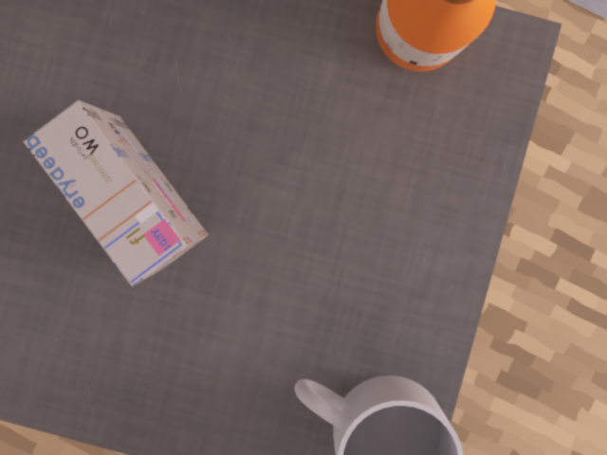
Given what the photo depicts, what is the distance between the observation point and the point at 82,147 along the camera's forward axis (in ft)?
2.350

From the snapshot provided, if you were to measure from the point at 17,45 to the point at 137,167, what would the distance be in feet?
0.569

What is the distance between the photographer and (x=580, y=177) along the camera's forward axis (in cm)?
88.4

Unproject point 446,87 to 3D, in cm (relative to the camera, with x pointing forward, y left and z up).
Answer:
(88.1, -9.5, 9.3)

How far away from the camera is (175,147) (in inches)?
34.75

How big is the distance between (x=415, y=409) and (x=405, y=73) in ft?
0.739

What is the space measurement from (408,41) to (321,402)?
0.730 ft

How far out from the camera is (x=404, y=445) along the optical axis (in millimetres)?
885

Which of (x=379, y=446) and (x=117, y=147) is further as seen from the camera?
(x=379, y=446)

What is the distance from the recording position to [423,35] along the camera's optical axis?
0.732 meters

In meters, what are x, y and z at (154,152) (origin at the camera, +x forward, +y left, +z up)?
(0.883, 0.100, 0.050)

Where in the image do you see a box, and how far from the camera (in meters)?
(116, 190), 0.717 meters

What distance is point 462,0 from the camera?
25.71 inches

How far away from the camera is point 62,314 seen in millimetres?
886

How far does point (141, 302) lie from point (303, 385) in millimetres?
136

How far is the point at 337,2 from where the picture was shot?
2.886ft

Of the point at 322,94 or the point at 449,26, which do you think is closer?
the point at 449,26
